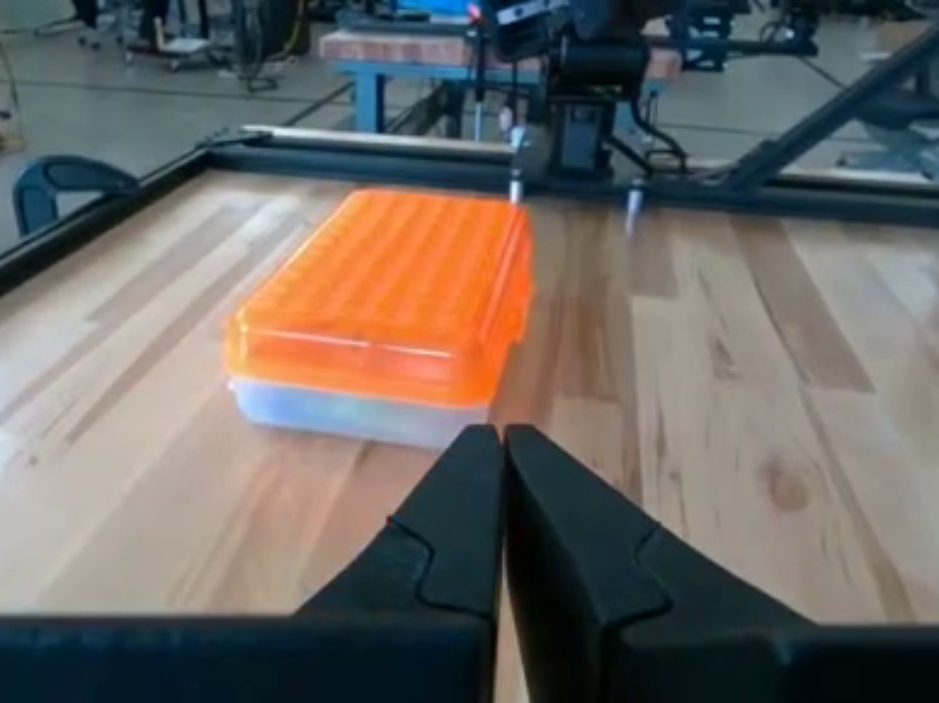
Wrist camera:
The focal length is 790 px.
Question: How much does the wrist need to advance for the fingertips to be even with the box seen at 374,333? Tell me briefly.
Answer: 0.241 meters more.

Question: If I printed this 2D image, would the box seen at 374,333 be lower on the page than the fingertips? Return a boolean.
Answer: False.

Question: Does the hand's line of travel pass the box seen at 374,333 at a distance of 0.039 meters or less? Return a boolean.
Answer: False

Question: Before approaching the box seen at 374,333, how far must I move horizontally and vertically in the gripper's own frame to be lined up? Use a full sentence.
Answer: It's 0.039 meters left and 0.069 meters down in the gripper's frame.

